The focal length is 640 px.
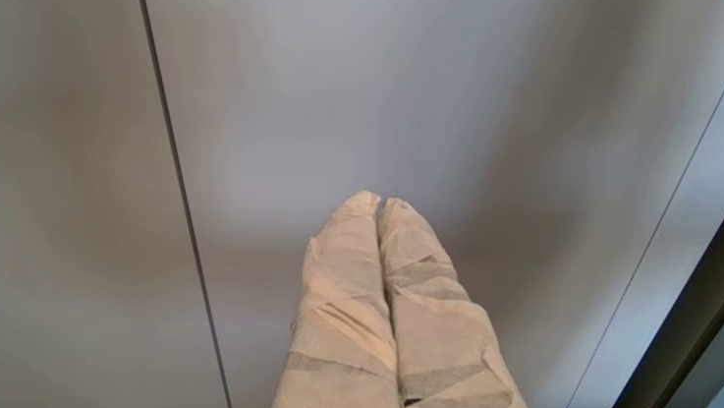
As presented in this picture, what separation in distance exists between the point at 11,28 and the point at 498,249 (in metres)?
0.472

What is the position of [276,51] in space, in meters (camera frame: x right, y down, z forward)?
(-0.067, -0.112, 0.486)

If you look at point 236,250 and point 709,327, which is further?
point 709,327

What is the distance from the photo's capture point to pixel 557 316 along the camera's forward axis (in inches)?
29.60

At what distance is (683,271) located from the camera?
72.3cm

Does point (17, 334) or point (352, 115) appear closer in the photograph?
point (352, 115)

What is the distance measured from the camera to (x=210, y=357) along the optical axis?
0.722 metres

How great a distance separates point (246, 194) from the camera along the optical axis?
57.1cm

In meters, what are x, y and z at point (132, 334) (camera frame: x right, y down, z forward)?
(-0.254, 0.142, 0.674)

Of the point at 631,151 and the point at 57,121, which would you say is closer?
the point at 57,121

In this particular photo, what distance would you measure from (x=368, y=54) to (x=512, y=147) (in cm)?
16.1

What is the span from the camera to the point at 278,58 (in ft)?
1.607

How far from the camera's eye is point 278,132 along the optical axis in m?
0.533

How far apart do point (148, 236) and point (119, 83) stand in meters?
0.161

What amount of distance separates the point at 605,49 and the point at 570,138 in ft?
0.273

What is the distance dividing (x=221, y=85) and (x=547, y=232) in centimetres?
35.5

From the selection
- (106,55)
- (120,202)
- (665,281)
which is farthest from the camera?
(665,281)

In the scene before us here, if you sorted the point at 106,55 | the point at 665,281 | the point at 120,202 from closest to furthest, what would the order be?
1. the point at 106,55
2. the point at 120,202
3. the point at 665,281

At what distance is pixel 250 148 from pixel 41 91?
16.4 centimetres

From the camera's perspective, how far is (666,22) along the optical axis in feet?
1.696

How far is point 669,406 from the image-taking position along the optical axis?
0.842 metres

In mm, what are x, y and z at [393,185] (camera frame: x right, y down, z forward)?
(23, -16, 588)

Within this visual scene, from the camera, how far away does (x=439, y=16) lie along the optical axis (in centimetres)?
48.8
